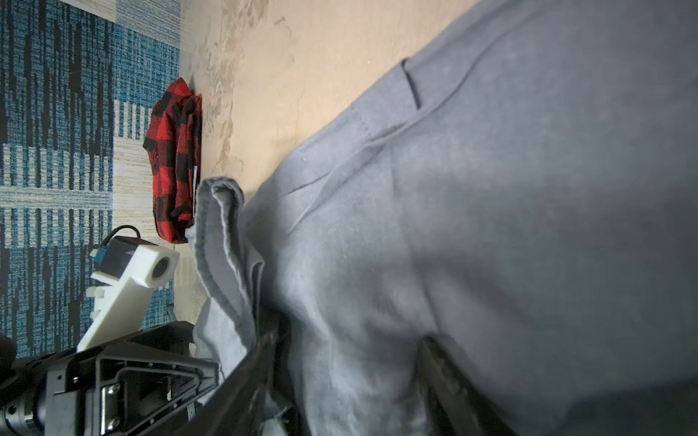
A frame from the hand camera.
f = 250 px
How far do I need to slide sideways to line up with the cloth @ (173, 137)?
It comes to 0.249 m to the left.
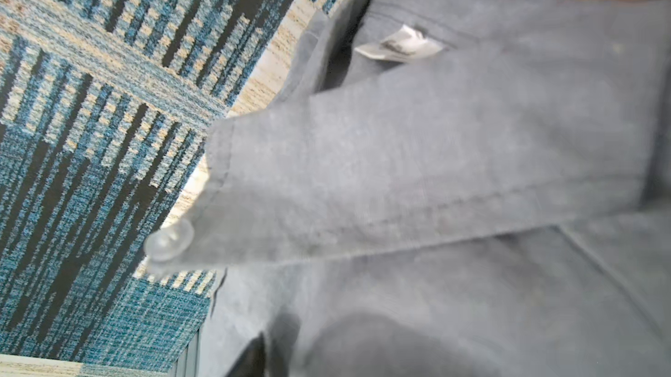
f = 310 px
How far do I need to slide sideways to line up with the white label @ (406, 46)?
It comes to 0.029 m to the right.
